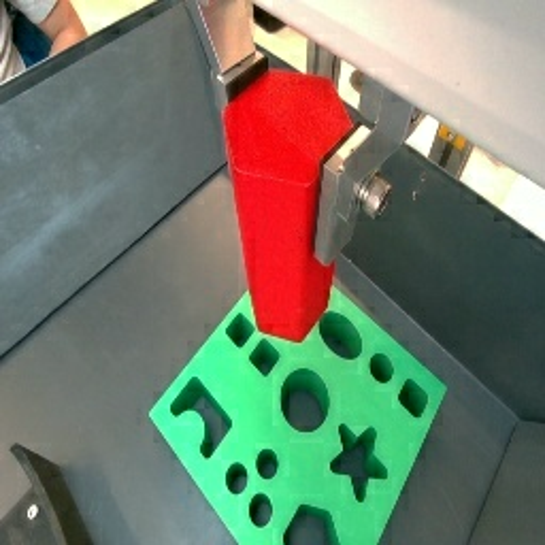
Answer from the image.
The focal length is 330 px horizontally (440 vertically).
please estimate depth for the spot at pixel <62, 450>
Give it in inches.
15in.
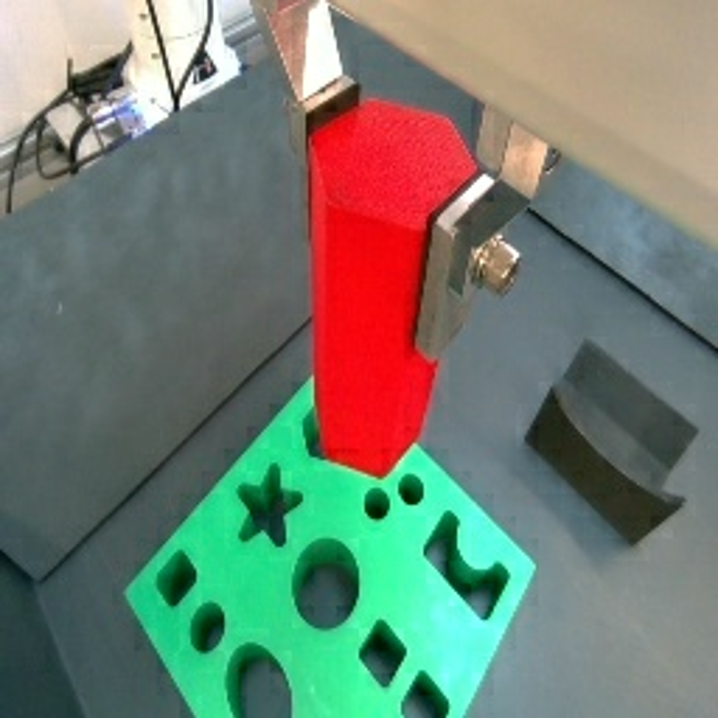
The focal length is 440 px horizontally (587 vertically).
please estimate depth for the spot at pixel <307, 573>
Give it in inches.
15in.
